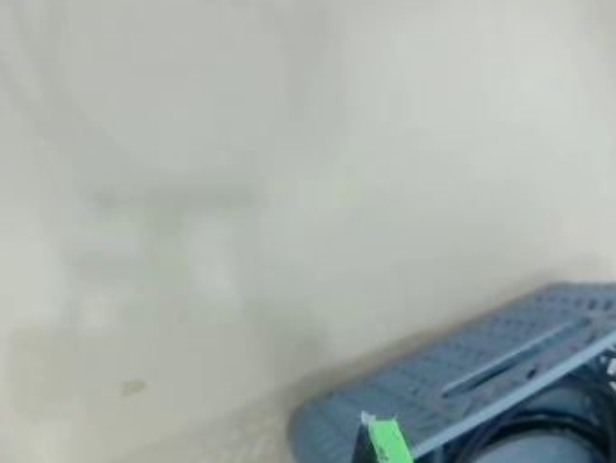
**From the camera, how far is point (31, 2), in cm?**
30.8

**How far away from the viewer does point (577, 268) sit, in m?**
0.393

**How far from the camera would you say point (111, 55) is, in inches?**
12.6

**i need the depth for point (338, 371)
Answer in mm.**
350

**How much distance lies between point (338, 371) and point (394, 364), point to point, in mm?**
32

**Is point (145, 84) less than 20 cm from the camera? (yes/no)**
No.

